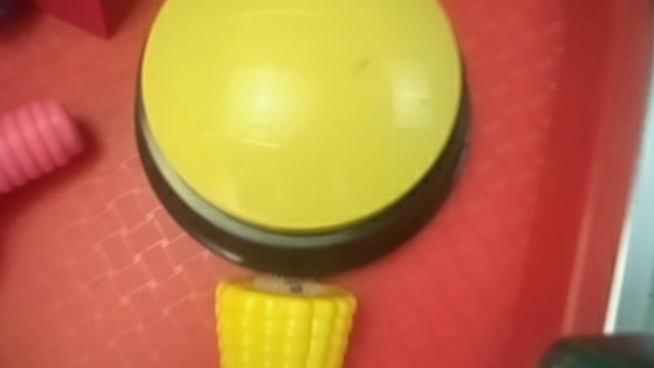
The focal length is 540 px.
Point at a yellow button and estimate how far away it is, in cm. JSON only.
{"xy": [301, 77], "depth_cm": 11.4}
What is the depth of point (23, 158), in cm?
13.2
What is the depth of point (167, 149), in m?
0.114
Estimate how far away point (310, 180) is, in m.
0.113
